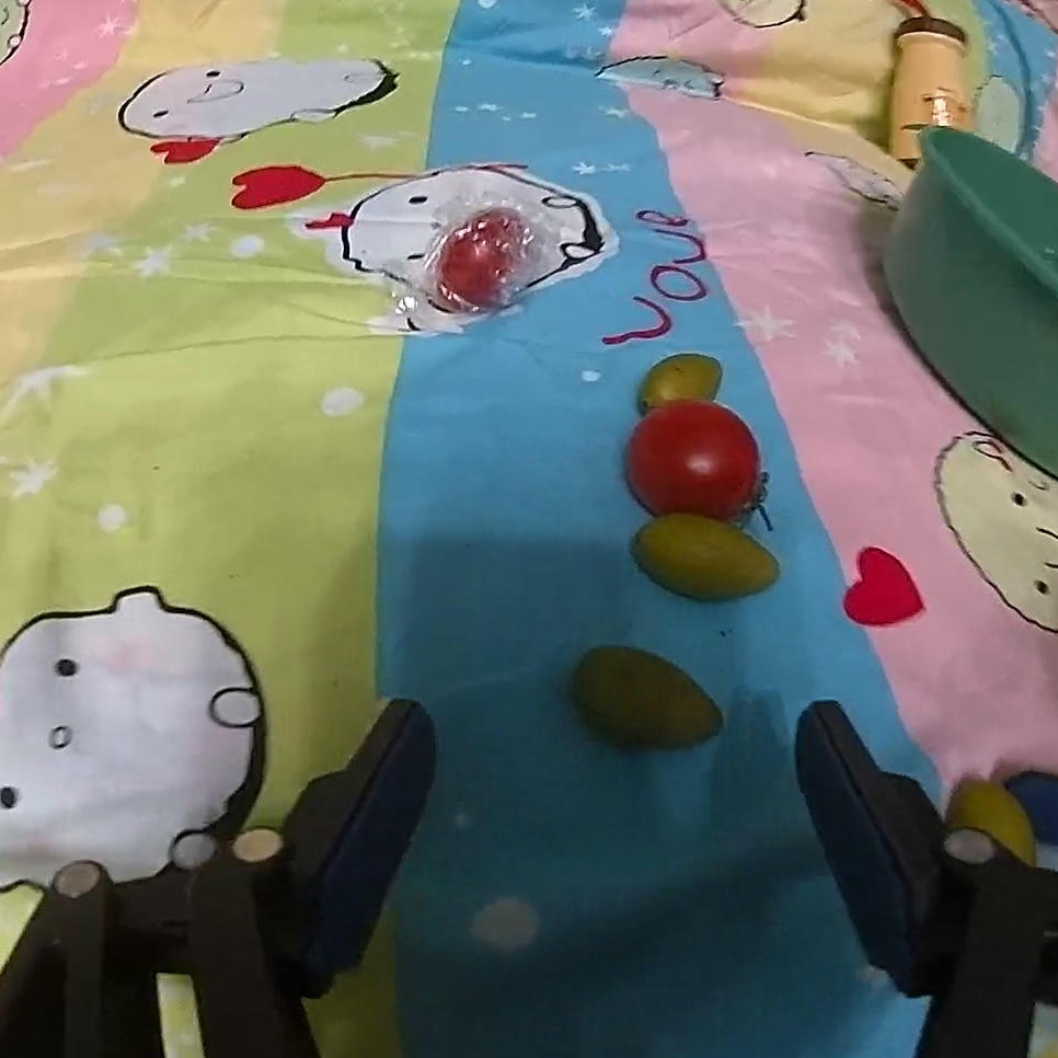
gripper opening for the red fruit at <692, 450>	3.3cm
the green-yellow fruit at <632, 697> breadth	1.9cm
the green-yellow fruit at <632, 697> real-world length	2.7cm
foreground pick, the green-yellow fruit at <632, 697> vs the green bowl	The green-yellow fruit
